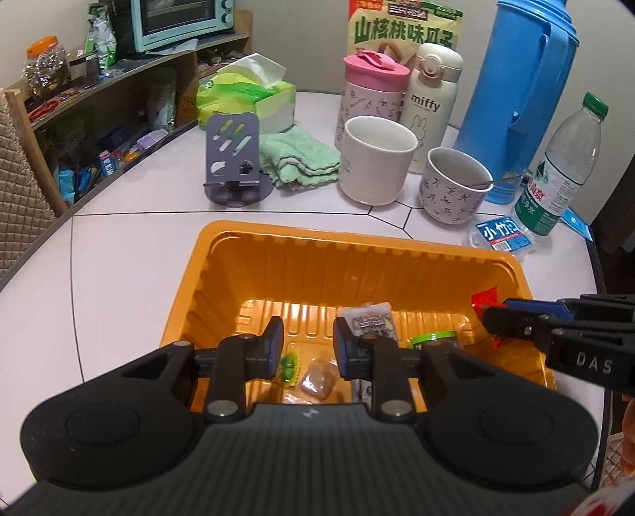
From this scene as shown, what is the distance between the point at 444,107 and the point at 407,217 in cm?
15.7

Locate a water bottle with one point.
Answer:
(563, 171)

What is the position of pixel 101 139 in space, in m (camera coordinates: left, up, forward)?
(0.781, 0.420, 0.856)

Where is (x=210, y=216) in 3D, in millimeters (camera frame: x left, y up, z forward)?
(113, 39, 324)

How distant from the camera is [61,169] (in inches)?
25.33

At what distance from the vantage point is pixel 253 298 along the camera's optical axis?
0.26 m

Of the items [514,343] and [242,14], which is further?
[242,14]

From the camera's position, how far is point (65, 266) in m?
0.26

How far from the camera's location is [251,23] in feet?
2.98

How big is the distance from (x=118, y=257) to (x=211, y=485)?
12.08 inches

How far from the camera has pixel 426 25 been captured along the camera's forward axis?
0.35 metres

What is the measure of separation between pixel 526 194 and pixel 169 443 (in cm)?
40.7

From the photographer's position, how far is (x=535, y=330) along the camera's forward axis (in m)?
0.13

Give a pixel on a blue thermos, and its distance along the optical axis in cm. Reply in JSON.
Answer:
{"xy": [524, 95], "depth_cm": 26.0}

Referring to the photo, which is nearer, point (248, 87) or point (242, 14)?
point (248, 87)

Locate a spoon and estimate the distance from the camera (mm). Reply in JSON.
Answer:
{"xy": [488, 183], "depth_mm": 300}

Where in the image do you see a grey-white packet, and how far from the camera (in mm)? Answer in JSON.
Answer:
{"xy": [373, 320], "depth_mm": 225}

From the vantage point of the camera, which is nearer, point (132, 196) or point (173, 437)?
point (173, 437)

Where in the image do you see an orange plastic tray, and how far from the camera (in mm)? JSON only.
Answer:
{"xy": [278, 254], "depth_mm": 228}

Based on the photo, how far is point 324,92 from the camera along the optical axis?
1.962 feet

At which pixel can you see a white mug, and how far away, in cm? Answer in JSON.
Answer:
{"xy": [377, 159], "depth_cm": 28.9}

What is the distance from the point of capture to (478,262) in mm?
223

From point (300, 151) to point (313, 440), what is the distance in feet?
1.19
